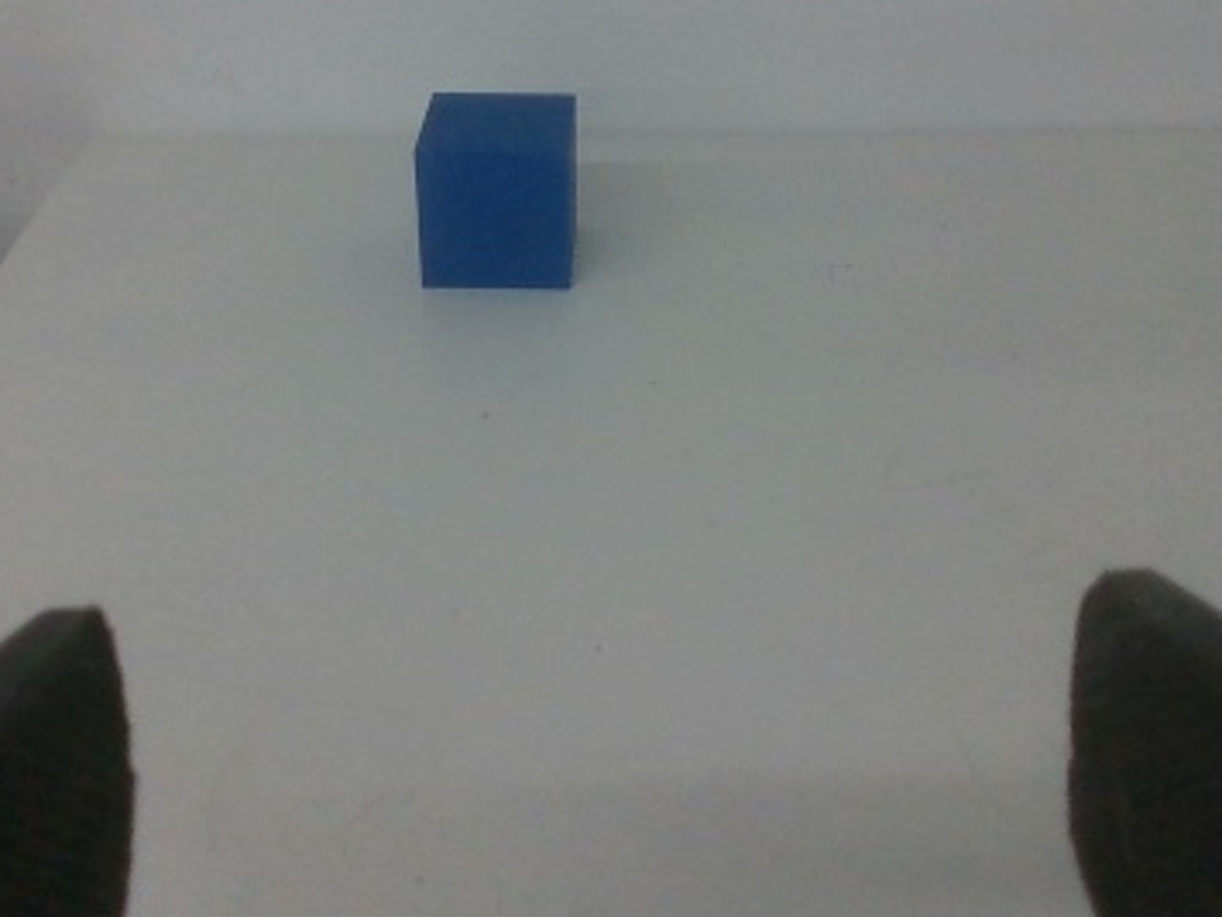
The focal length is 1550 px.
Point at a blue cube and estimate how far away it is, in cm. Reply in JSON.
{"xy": [499, 194], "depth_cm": 51.2}
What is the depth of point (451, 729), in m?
0.352
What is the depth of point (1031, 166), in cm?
61.7
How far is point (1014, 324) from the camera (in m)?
0.509
